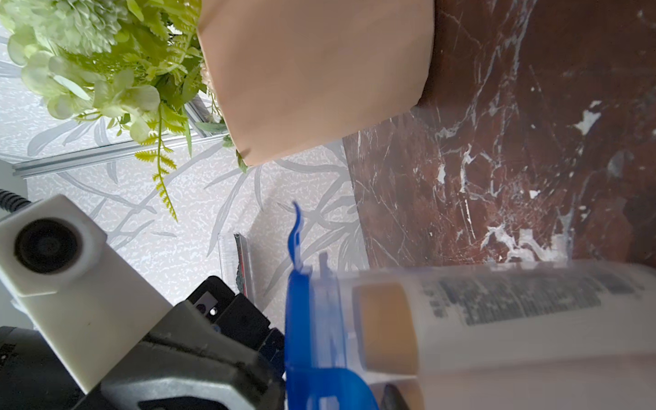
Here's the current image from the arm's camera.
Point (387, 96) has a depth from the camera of 11.3 inches.
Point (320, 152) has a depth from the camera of 37.3 inches.
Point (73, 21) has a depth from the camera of 7.6 inches.
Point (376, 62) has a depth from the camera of 10.1 inches.
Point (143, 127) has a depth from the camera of 9.8 inches.
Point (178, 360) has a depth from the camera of 4.4 inches.
